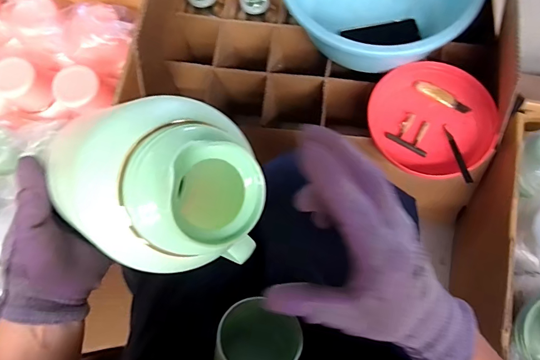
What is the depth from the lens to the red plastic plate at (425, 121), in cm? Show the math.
Edge pixels: (366, 119), (500, 120)
Physical size parallel to the image plane ≈ 25.3 cm
Size in the image = √((500 − 366)² + (120 − 119)²) = 134 px
Focal length ≈ 380 px
Depth = focal length × physical size / size in the image = 380 × 25.3 / 134 = 71.7 cm
